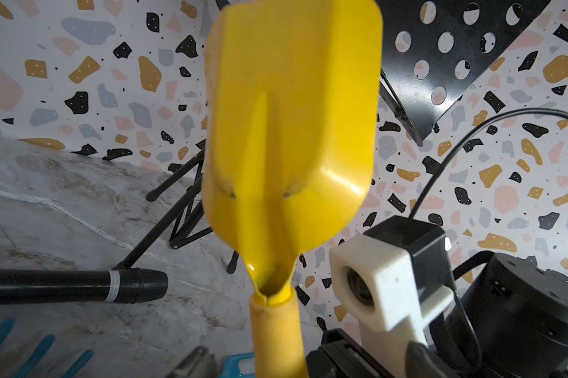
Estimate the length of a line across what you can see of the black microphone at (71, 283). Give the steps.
Physical size ≈ 3.2 cm
Edge pixels: (71, 271), (71, 301)
Apparent size = 301 − 271 = 30 px
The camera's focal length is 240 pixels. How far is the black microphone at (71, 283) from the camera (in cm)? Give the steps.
Depth = focal length × physical size ÷ apparent size = 240 × 3.2 ÷ 30 = 25.6 cm
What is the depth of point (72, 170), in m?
0.410
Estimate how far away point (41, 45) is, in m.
0.345
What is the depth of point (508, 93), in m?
0.575
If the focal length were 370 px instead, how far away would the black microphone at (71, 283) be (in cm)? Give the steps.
Depth = focal length × physical size ÷ apparent size = 370 × 3.2 ÷ 30 = 39.5 cm
